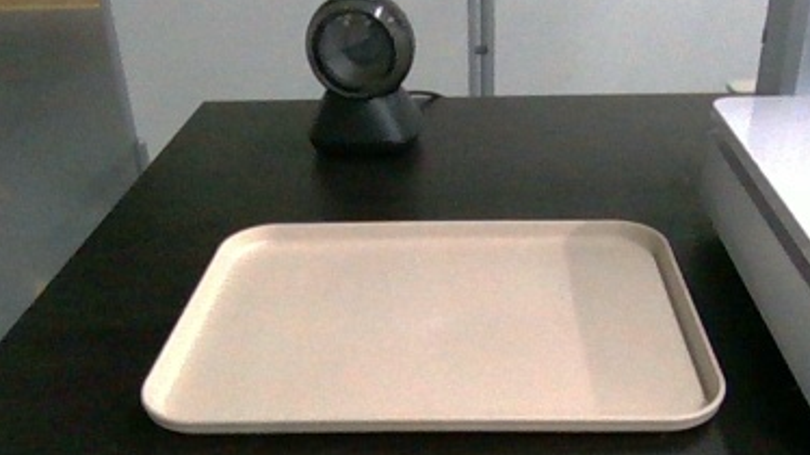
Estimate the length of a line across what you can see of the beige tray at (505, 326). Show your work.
True size ≈ 30.1 cm
Edges: (176, 328), (700, 325)
Apparent size = √((700 − 176)² + (328 − 325)²) = 524 px
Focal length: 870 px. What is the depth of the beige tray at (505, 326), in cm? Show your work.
Depth = focal length × true size / apparent size = 870 × 30.1 / 524 = 50.0 cm
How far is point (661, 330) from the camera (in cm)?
50.5
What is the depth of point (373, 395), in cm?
46.5
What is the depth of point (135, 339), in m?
0.52
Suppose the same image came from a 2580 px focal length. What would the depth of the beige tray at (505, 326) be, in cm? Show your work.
Depth = focal length × true size / apparent size = 2580 × 30.1 / 524 = 148.2 cm
